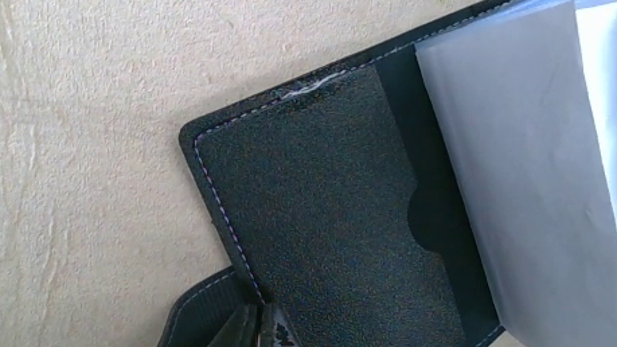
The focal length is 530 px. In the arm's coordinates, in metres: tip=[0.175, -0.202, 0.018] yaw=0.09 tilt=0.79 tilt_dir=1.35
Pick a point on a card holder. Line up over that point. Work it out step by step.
Card holder: pixel (325, 176)
Where the gripper would land: (254, 310)
Gap right in the picture ~ 0.020 m
Gap up in the picture ~ 0.038 m
Picture right, in the arm's axes = (cos(yaw), sin(yaw)) = (cos(0.09), sin(0.09)) = (0.996, 0.090)
Picture up, in the arm's axes = (-sin(yaw), cos(yaw)) = (-0.090, 0.996)
Move = gap right * picture right + gap up * picture up = 0.020 * (0.996, 0.090) + 0.038 * (-0.090, 0.996) = (0.017, 0.040) m
New position = tip + move = (0.175, -0.202) + (0.017, 0.040) = (0.192, -0.162) m
Length of the move = sqrt(0.017**2 + 0.040**2) = 0.043 m
Lined up to begin with (within 0.02 m)? 0.043 >= 0.02, so no
